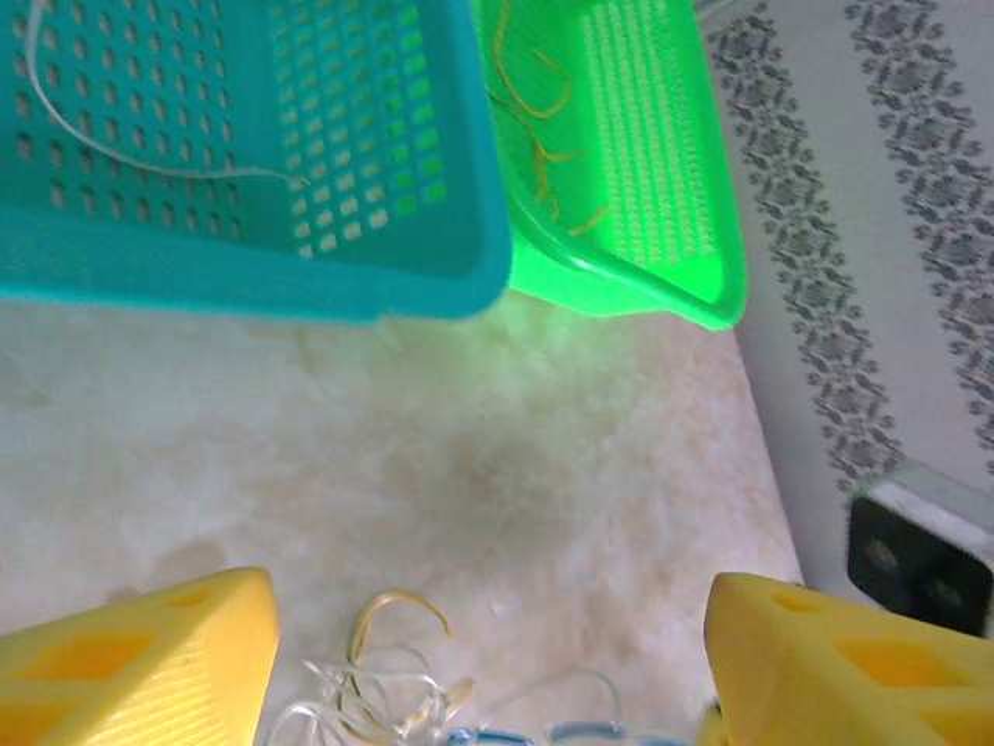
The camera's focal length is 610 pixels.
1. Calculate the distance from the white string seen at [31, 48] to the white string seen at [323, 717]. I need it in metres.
~0.263 m.
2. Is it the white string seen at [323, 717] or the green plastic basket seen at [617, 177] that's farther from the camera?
The green plastic basket.
